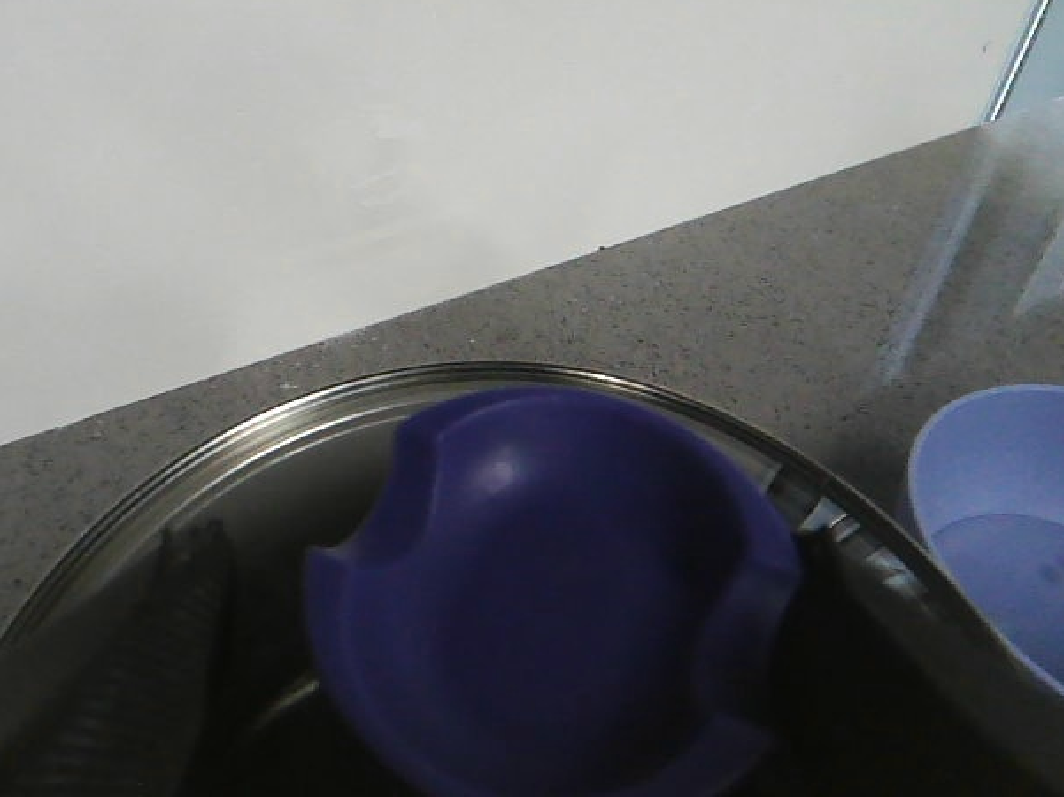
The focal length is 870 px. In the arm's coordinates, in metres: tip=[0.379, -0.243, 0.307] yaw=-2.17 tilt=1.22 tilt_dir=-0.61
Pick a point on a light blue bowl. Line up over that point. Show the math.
Light blue bowl: pixel (988, 500)
Going straight down, the gripper lands at: (504, 585)
Error right in the image ~ 0.198 m
Error up in the image ~ 0.148 m
Image right, in the arm's axes = (cos(yaw), sin(yaw)) = (cos(-2.17), sin(-2.17)) = (-0.564, -0.826)
Image up, in the arm's axes = (-sin(yaw), cos(yaw)) = (0.826, -0.564)
Move = error right * image right + error up * image up = 0.198 * (-0.564, -0.826) + 0.148 * (0.826, -0.564) = (0.011, -0.247) m
New position = tip + move = (0.379, -0.243) + (0.011, -0.247) = (0.390, -0.490) m
Distance to move = sqrt(0.011**2 + (-0.247)**2) = 0.247 m
Lined up before moving (within 0.02 m)? 0.247 >= 0.02, so no
